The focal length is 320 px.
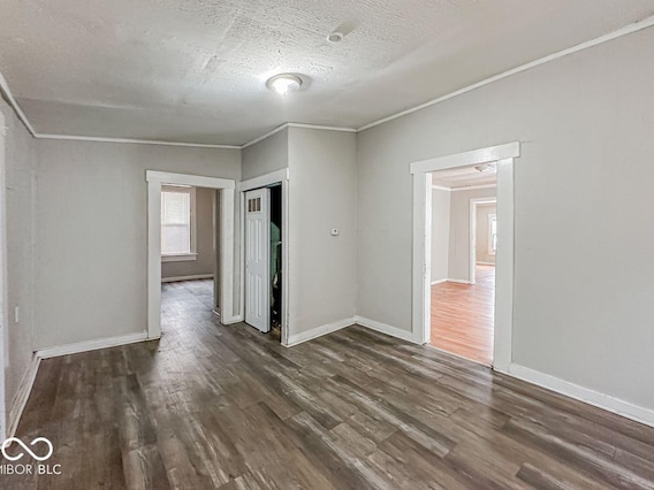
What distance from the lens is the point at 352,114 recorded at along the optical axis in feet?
12.3

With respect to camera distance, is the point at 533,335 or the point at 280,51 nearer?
the point at 280,51

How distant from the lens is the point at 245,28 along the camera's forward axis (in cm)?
203

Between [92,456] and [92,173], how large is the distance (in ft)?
10.5

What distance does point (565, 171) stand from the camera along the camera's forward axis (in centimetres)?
251

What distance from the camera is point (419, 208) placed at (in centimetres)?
372

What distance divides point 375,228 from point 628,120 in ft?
8.68

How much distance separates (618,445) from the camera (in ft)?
6.44

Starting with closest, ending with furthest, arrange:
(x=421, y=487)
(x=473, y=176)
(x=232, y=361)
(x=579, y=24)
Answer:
(x=421, y=487), (x=579, y=24), (x=232, y=361), (x=473, y=176)

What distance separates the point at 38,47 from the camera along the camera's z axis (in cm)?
216

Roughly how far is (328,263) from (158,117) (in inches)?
99.8

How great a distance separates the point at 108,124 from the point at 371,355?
3791 mm

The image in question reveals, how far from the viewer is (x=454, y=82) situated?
2.94 metres

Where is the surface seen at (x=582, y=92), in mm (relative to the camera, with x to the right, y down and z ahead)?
(1989, -1187, 2402)

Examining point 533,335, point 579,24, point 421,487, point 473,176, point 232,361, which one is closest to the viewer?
point 421,487

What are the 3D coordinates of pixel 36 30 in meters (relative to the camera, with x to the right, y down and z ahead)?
(-1.71, -1.27, 1.99)

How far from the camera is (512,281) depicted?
2863mm

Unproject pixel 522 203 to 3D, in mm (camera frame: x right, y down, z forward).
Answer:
(1754, -377, 2794)

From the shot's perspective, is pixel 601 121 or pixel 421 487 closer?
pixel 421 487

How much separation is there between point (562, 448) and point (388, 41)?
2919 mm

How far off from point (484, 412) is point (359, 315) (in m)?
2.27

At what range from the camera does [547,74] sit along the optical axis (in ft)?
8.46

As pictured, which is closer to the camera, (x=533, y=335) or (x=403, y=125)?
(x=533, y=335)
